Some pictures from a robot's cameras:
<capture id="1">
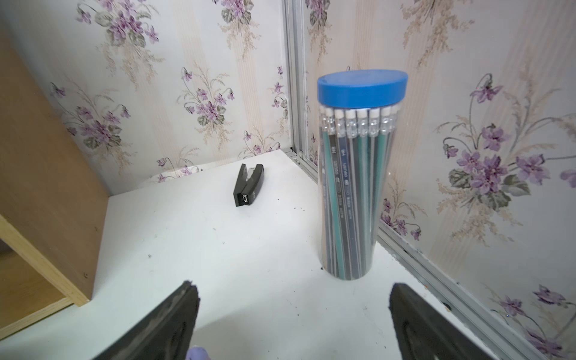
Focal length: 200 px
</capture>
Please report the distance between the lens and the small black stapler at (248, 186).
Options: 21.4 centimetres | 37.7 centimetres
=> 37.7 centimetres
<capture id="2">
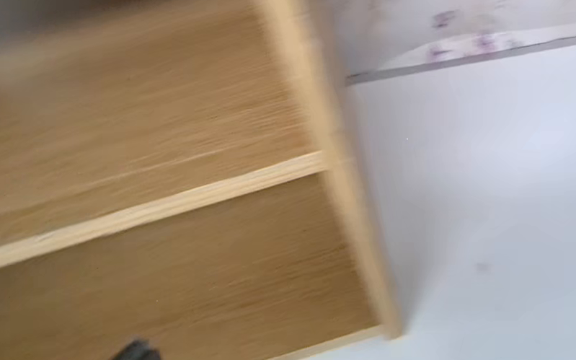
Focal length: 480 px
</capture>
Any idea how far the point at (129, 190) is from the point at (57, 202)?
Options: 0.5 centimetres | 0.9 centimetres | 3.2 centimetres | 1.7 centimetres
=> 3.2 centimetres
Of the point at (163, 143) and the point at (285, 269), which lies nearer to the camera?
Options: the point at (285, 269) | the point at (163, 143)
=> the point at (163, 143)
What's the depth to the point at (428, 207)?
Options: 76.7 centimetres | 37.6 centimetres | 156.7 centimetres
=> 37.6 centimetres
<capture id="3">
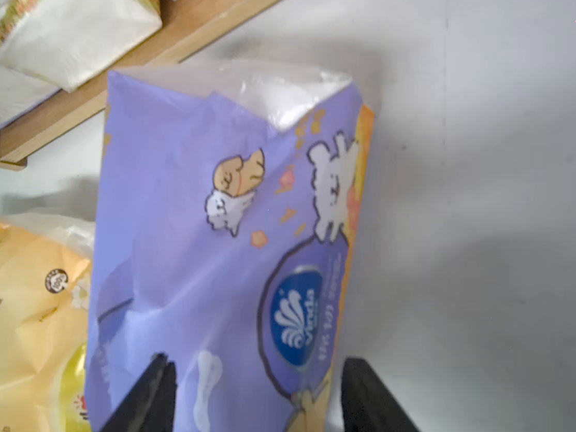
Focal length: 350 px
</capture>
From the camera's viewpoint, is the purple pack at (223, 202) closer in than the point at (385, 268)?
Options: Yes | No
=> Yes
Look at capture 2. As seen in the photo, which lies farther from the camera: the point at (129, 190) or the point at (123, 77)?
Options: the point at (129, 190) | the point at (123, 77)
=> the point at (123, 77)
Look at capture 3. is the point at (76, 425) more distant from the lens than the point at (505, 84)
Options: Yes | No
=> Yes
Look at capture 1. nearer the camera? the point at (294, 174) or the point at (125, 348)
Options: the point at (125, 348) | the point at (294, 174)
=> the point at (125, 348)
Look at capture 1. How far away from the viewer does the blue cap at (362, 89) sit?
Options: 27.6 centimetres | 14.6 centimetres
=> 14.6 centimetres
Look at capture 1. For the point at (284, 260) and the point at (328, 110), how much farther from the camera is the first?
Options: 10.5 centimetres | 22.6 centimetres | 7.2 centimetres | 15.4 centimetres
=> 10.5 centimetres
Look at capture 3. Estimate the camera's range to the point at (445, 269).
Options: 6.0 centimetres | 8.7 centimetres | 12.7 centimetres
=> 12.7 centimetres
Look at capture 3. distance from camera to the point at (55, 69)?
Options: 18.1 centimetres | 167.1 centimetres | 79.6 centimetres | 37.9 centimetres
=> 18.1 centimetres
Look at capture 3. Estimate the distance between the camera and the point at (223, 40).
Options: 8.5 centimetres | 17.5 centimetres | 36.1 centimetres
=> 17.5 centimetres
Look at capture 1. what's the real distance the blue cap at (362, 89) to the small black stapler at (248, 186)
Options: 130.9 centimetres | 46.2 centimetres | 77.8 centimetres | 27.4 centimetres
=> 27.4 centimetres
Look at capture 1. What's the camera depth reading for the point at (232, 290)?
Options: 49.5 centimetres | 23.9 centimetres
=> 23.9 centimetres
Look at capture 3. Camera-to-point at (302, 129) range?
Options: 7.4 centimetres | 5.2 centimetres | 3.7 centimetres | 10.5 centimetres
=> 10.5 centimetres
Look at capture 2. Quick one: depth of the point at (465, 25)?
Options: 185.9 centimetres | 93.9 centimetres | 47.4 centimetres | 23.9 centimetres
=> 47.4 centimetres
